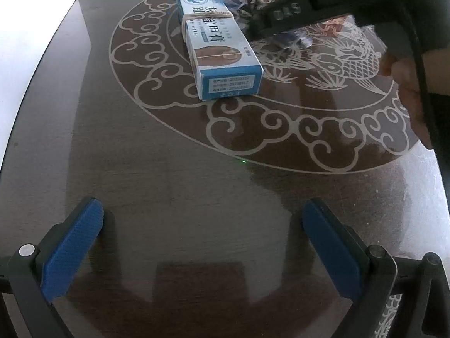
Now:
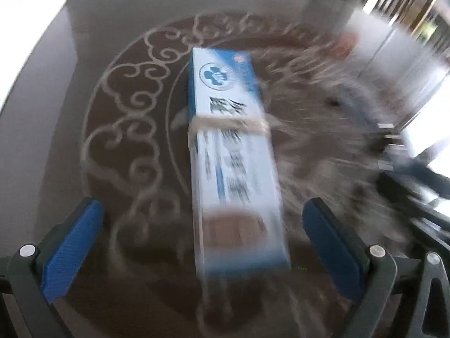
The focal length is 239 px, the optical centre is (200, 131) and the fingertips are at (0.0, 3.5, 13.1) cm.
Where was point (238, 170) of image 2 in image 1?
[215, 30]
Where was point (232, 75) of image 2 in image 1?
out of view
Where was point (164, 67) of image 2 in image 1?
[161, 11]
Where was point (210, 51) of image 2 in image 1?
out of view
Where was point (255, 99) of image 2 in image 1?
[223, 5]
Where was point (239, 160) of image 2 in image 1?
[215, 27]
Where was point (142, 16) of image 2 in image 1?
out of view
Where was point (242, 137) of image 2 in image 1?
[216, 20]
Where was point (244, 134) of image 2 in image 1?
[217, 18]
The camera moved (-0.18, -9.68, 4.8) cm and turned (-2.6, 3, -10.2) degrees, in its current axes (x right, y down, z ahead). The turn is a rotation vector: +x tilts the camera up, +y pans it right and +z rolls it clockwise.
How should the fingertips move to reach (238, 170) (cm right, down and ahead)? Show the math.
Match in image 1: (215, 30)
Lens distortion: small
Corrected for the turn = (215, 30) rotated by (2.6, -3, 10.2) degrees = (222, 21)
Parallax in y = 21 − 170 = -149 px
Pixels from centre = 21 − 131 = -110 px
Depth = (focal length × move down − pixels from centre × move ahead) / parallax = (239 × (-9.68) − (-110) × 4.8) / (-149) = (-2313.52 − (-528)) / (-149) = -1785.52 / (-149) = 12.0 cm
Right of the camera = (x − centre x) × depth / focal length = (238 − 200) × 12.0 / 239 = 1.9 cm
Down from the camera = (y − centre y) × depth / focal length = (170 − 131) × 12.0 / 239 = 2.0 cm
Offset = (right, down, depth) − fingertips = (1.9, 2.0, 12.0) − (0.0, 3.5, 13.1) = (1.9, -1.5, -1.1) cm
Between the fingers? maybe
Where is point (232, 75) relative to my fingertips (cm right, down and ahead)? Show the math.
Match in image 1: out of view, so can't triangulate
Estimated depth ≈ 14.4 cm
Right of the camera = (x − centre x) × depth / focal length = (232 − 200) × 14.4 / 239 = 1.9 cm
Down from the camera = (y − centre y) × depth / focal length = (75 − 131) × 14.4 / 239 = -3.4 cm
Offset = (right, down, depth) − fingertips = (1.9, -3.4, 14.4) − (0.0, 3.5, 13.1) = (1.9, -6.9, 1.3) cm
Between the fingers? no
